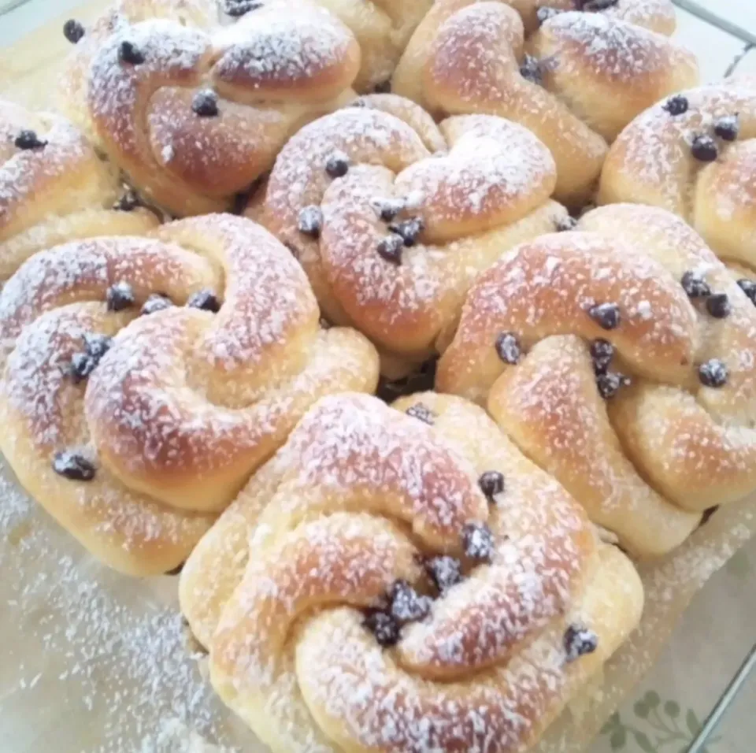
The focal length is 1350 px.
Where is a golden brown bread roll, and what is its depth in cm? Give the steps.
Location: (405, 215)
Edge pixels: (290, 246), (554, 170)
Span in the image = sqrt((554 - 290)^2 + (246 - 170)^2) = 275 px
Real span: about 8.3 cm
Distance = focal length * real span / span in the image = 1350 * 8.3 / 275 = 40.7 cm
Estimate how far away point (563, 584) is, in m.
0.347
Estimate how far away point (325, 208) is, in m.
0.410
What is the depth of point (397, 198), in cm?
41.0
